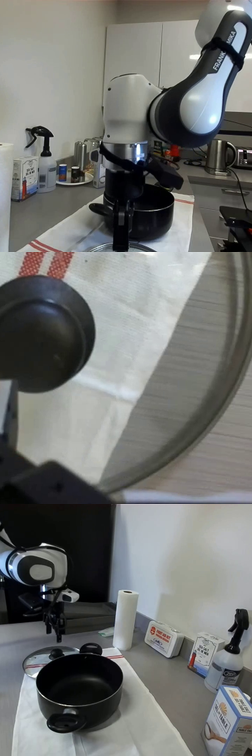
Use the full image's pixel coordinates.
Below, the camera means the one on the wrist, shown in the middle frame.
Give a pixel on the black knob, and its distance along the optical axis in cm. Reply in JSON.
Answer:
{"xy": [36, 332], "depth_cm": 19.0}

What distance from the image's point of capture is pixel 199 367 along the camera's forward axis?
0.279 m

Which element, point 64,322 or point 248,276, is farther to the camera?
point 248,276

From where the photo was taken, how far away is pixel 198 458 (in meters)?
0.303

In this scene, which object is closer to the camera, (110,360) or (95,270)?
(95,270)

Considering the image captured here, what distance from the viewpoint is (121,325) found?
257 mm

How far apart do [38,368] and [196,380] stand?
0.118m

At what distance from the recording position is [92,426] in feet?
0.912

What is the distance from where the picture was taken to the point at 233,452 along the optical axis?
30.5cm

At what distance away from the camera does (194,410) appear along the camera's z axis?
0.288 meters

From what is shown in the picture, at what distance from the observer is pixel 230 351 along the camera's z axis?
0.913ft

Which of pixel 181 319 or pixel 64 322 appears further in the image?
pixel 181 319

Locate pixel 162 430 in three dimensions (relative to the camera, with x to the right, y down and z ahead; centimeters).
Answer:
(2.2, 3.3, 29.0)

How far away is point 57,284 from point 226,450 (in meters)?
0.168

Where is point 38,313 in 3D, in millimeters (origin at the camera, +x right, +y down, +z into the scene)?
(-38, -28, 187)

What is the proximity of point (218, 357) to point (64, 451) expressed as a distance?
11.1cm

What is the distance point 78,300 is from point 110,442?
0.113 m

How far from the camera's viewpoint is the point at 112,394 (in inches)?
10.73
